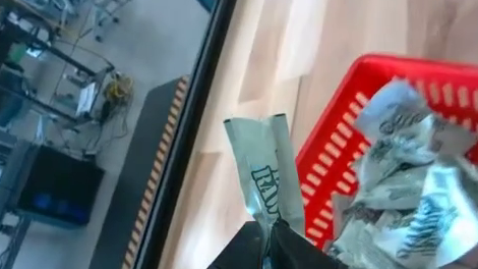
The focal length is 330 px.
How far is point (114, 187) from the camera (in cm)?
230.5
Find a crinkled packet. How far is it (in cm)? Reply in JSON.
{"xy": [258, 137], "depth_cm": 11.4}
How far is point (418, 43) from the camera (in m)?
0.229
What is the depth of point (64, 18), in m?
3.547
